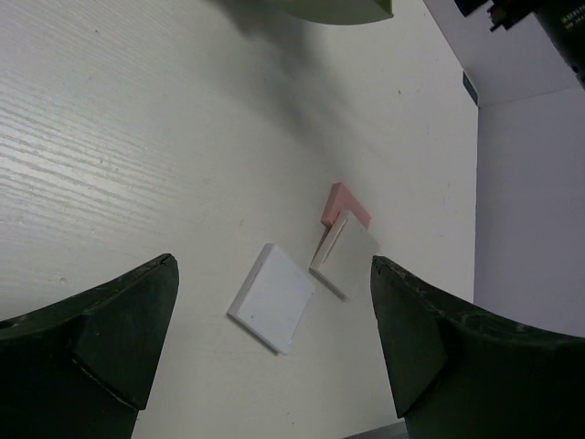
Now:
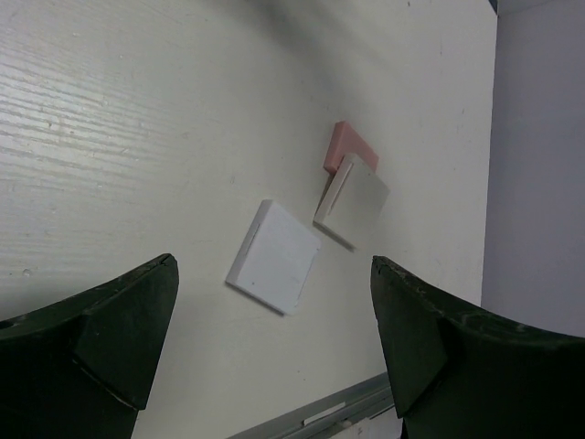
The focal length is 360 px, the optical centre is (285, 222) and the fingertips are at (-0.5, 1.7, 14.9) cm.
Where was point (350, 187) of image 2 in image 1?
[344, 240]
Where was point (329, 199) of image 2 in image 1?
[325, 249]
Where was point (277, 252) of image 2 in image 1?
[275, 291]
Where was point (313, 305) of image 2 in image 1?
[306, 348]
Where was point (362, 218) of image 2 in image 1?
[354, 270]
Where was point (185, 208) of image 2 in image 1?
[198, 242]
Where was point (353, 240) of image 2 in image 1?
[345, 289]
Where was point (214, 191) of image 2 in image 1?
[224, 231]
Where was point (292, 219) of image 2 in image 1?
[290, 262]
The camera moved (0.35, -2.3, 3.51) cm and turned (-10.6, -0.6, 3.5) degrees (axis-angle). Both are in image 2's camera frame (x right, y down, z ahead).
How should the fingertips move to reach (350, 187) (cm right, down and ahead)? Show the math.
In image 1: (344, 240)
Lens distortion: small
Corrected for the turn = (344, 240) rotated by (10.6, 0.6, -3.5) degrees = (347, 169)
Parallax in y = 169 - 187 = -18 px
Pixels from centre = 169 - 222 = -53 px
Depth = (focal length × move down - pixels from centre × move ahead) / parallax = (360 × (-2.3) - (-53) × 3.51) / (-18) = (-828 - (-186.03)) / (-18) = -641.97 / (-18) = 35.7 cm
Right of the camera = (x - centre x) × depth / focal length = (350 - 285) × 35.7 / 360 = 6.4 cm
Down from the camera = (y - centre y) × depth / focal length = (187 - 222) × 35.7 / 360 = -3.5 cm
From the fingertips = (right, down, depth) - fingertips = (6.4, -3.5, 35.7) - (-0.5, 1.7, 14.9) = (6.9, -5.2, 20.8) cm
Between the fingers? no
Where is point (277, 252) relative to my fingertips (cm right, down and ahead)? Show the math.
In image 1: (275, 291)
Lens distortion: small
Corrected for the turn = (275, 291) rotated by (10.6, 0.6, -3.5) degrees = (281, 224)
Parallax in y = 224 - 252 = -28 px
Pixels from centre = 224 - 222 = 2 px
Depth = (focal length × move down - pixels from centre × move ahead) / parallax = (360 × (-2.3) - 2 × 3.51) / (-28) = (-828 - 7.02) / (-28) = -835.02 / (-28) = 29.8 cm
Right of the camera = (x - centre x) × depth / focal length = (277 - 285) × 29.8 / 360 = -0.7 cm
Down from the camera = (y - centre y) × depth / focal length = (252 - 222) × 29.8 / 360 = 2.5 cm
From the fingertips = (right, down, depth) - fingertips = (-0.7, 2.5, 29.8) - (-0.5, 1.7, 14.9) = (-0.2, 0.8, 14.9) cm
Between the fingers? no
